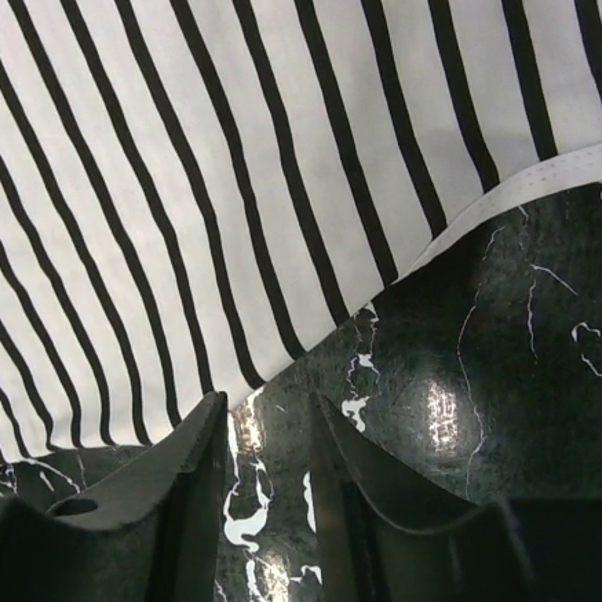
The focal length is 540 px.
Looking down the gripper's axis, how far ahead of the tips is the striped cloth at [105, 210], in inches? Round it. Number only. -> 3
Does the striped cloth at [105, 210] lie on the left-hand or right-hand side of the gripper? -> left
